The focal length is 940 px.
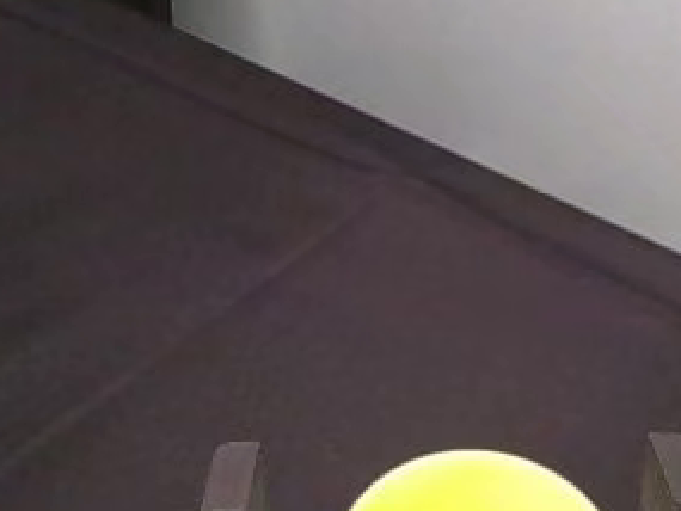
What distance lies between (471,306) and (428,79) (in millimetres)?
485

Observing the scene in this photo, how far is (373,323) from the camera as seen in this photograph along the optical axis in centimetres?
39.8

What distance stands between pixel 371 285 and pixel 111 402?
0.12 meters

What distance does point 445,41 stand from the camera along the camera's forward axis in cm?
81.3

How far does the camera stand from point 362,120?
1.708 ft

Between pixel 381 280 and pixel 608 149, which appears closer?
pixel 381 280

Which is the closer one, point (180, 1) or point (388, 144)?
point (388, 144)

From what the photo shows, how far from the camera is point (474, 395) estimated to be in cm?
36.7

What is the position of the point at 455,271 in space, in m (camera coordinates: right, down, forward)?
(0.052, 0.006, 0.422)

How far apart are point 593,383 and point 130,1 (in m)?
0.62

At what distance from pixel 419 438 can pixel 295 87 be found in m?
0.27

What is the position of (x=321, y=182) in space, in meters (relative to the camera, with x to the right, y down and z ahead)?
(-0.009, -0.037, 0.478)

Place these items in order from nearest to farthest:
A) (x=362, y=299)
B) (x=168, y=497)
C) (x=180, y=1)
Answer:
(x=168, y=497), (x=362, y=299), (x=180, y=1)

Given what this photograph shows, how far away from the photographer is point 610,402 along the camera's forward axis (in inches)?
14.19

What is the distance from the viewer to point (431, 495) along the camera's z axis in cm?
25.1

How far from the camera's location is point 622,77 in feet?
2.30

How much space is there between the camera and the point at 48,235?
45.3 cm

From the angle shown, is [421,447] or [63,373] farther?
[63,373]

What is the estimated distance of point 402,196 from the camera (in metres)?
0.47

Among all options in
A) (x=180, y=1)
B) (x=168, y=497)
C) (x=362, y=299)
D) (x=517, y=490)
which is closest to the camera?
(x=517, y=490)

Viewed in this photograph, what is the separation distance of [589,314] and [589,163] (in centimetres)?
39.5

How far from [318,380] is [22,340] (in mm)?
125

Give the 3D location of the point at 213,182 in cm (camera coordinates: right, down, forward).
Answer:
(-6.4, -3.8, 48.2)
